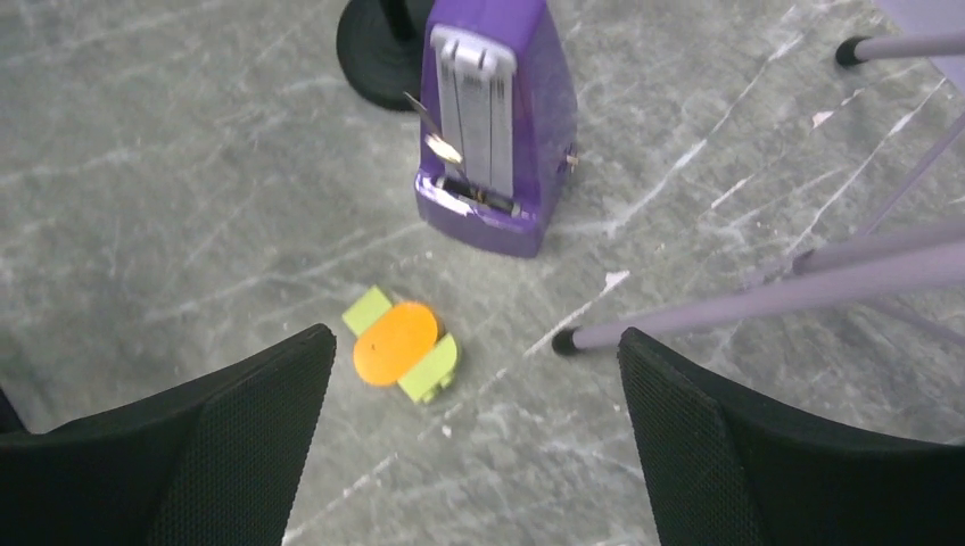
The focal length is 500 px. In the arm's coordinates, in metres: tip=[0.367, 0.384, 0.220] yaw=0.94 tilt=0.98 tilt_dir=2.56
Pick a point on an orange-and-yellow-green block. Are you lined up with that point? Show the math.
Orange-and-yellow-green block: pixel (406, 352)
Going straight down, the gripper lands at: (504, 328)
Offset right in the picture ≈ -0.063 m
Offset up in the picture ≈ -0.017 m
Picture right, in the arm's axes = (cos(yaw), sin(yaw)) = (cos(0.94), sin(0.94)) = (0.590, 0.808)
Picture up, in the arm's axes = (-sin(yaw), cos(yaw)) = (-0.808, 0.590)
Move = offset right × picture right + offset up × picture up = -0.063 × (0.590, 0.808) + (-0.017) × (-0.808, 0.590) = (-0.023, -0.061) m
Goal = tip + move = (0.367, 0.384) + (-0.023, -0.061) = (0.344, 0.323) m
Distance to move = √((-0.023)² + (-0.061)²) = 0.065 m
Lined up (within 0.02 m)? 0.065 ≥ 0.02, so no
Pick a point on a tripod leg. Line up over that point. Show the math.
Tripod leg: pixel (930, 267)
Going straight down, the gripper lands at: (504, 328)
Offset right in the picture ≈ 0.143 m
Offset up in the picture ≈ 0.020 m
Picture right, in the arm's axes = (cos(yaw), sin(yaw)) = (cos(0.94), sin(0.94)) = (0.590, 0.808)
Picture up, in the arm's axes = (-sin(yaw), cos(yaw)) = (-0.808, 0.590)
Move = offset right × picture right + offset up × picture up = 0.143 × (0.590, 0.808) + 0.020 × (-0.808, 0.590) = (0.068, 0.127) m
Goal = tip + move = (0.367, 0.384) + (0.068, 0.127) = (0.435, 0.511) m
Distance to move = √(0.068² + 0.127²) = 0.144 m
Lined up already (within 0.02 m)? 0.144 ≥ 0.02, so no
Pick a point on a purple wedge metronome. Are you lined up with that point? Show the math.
Purple wedge metronome: pixel (497, 84)
Going straight down, the gripper lands at: (504, 328)
Offset right in the picture ≈ 0.006 m
Offset up in the picture ≈ 0.094 m
Picture right, in the arm's axes = (cos(yaw), sin(yaw)) = (cos(0.94), sin(0.94)) = (0.590, 0.808)
Picture up, in the arm's axes = (-sin(yaw), cos(yaw)) = (-0.808, 0.590)
Move = offset right × picture right + offset up × picture up = 0.006 × (0.590, 0.808) + 0.094 × (-0.808, 0.590) = (-0.072, 0.060) m
Goal = tip + move = (0.367, 0.384) + (-0.072, 0.060) = (0.295, 0.444) m
Distance to move = √((-0.072)² + 0.060²) = 0.094 m
Lined up (within 0.02 m)? 0.094 ≥ 0.02, so no
